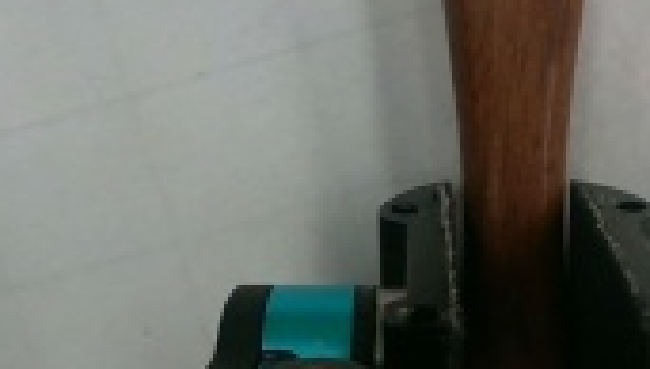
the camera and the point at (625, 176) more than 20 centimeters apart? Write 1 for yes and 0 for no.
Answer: 0
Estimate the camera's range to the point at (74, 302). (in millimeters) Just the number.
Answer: 116
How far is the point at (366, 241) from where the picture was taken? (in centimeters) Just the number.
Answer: 11.0
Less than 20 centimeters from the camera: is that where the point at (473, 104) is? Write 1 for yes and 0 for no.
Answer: 1
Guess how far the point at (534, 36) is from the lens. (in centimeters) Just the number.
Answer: 8.4
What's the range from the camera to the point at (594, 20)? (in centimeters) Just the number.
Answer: 10.3
